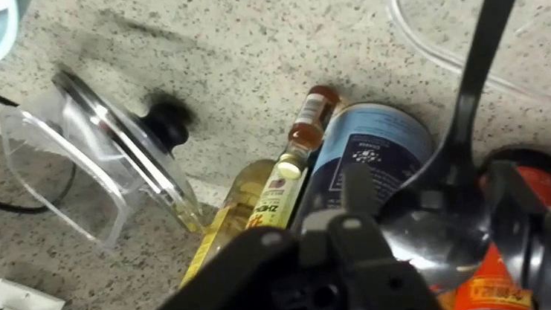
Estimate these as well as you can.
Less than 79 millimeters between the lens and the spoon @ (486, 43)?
No
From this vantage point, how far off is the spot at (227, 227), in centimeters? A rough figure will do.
About 49 centimeters from the camera.
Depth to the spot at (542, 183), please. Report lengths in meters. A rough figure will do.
I'd say 0.36 meters.
